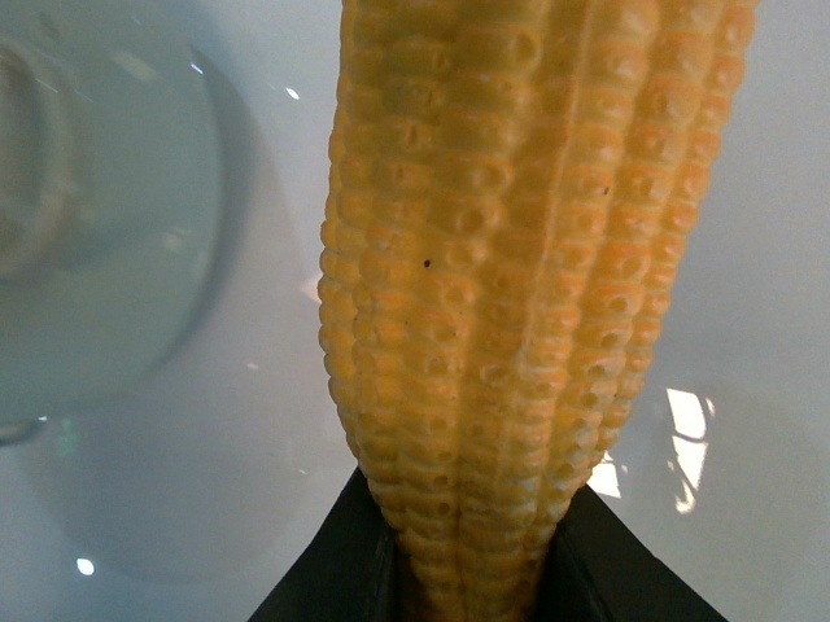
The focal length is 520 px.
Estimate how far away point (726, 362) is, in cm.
20.1
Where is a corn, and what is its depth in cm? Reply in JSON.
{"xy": [525, 145], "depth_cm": 5.7}
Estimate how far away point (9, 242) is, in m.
0.17
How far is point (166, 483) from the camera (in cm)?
29.5
